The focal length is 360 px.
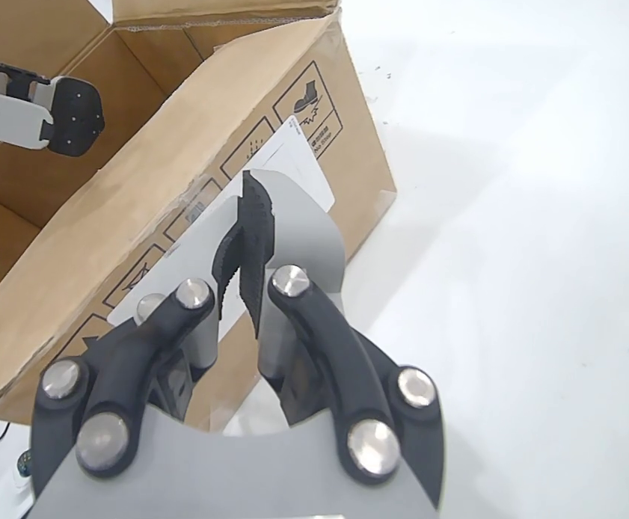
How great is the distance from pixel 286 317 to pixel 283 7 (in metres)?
0.184

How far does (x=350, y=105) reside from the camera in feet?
0.653

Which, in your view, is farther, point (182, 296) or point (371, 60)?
point (371, 60)

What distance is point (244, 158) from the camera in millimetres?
153

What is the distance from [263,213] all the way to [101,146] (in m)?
0.303

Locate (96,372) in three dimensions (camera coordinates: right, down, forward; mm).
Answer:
(-44, 24, 70)

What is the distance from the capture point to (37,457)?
0.058 metres

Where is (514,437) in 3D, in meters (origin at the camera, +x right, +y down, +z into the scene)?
(0.101, 0.091, 0.212)

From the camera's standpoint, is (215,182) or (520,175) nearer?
(215,182)

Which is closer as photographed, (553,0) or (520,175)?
(520,175)

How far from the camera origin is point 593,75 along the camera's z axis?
27.5 cm

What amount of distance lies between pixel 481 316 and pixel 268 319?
19.0 cm

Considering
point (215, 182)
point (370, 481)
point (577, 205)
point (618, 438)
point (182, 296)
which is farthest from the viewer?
point (577, 205)

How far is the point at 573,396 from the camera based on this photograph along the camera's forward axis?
210mm

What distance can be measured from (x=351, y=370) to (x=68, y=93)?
27.7 cm

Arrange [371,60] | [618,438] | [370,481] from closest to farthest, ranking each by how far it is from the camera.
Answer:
[370,481]
[618,438]
[371,60]

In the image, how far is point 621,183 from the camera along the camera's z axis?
24.1 centimetres

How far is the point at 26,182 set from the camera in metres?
0.283

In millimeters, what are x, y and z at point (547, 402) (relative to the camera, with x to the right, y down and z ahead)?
(119, 73, 213)

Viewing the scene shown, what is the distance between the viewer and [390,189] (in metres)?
0.278

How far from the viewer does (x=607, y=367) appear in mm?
209

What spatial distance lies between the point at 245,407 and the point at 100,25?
34.3 centimetres

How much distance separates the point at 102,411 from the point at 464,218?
0.845 ft
